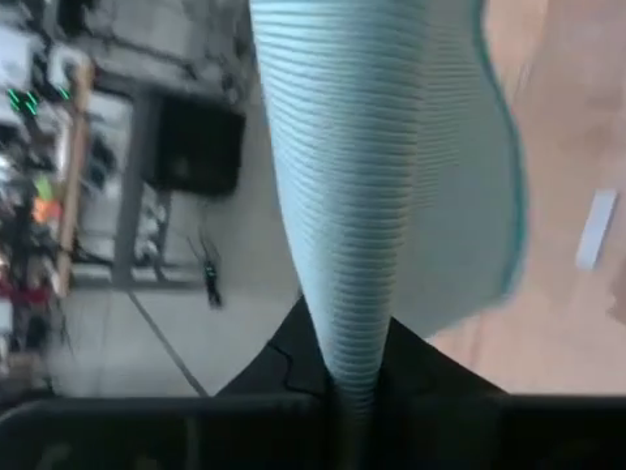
What's the camera's distance to the folded blue towel at (347, 342) (cm)? Just the number.
7.3

